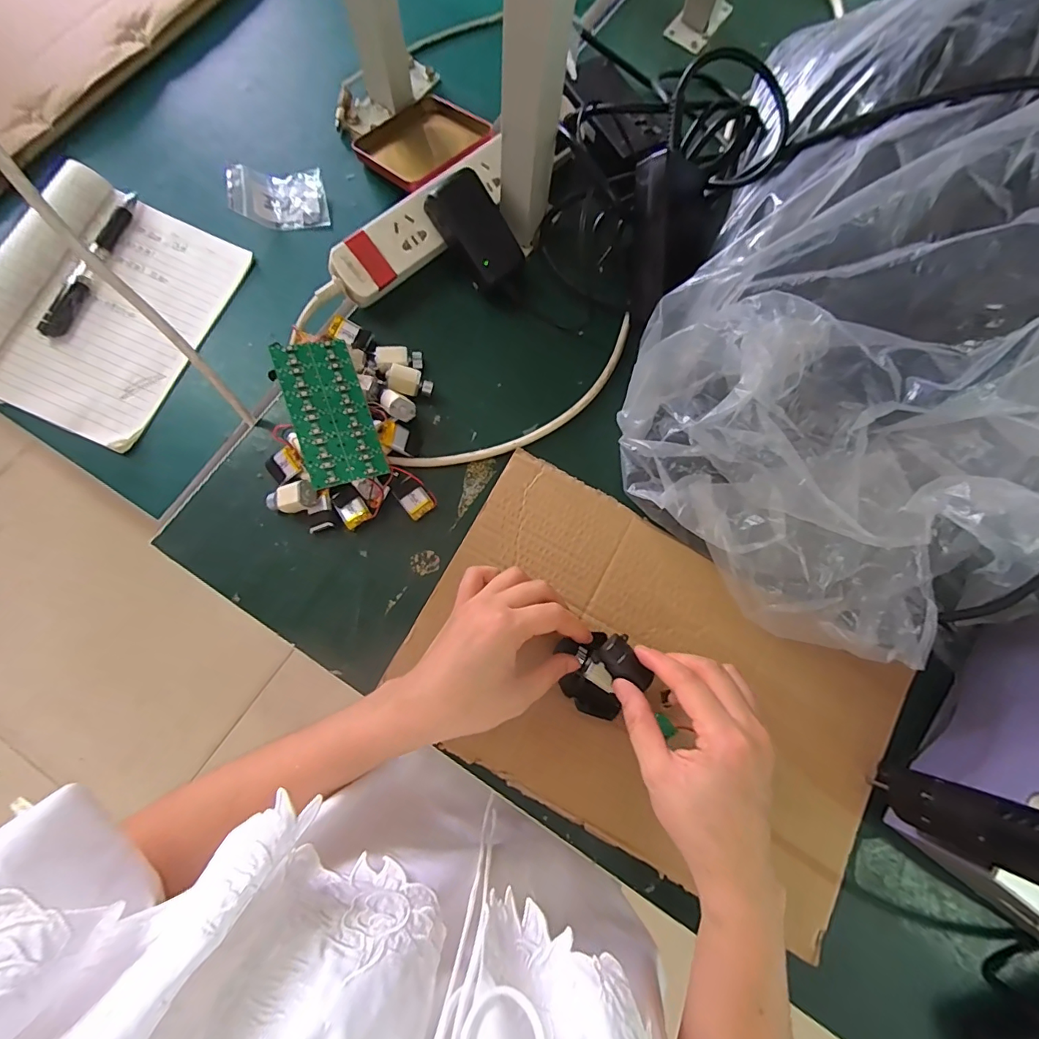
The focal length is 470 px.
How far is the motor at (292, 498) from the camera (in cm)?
35.4
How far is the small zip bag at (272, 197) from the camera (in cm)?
41.6
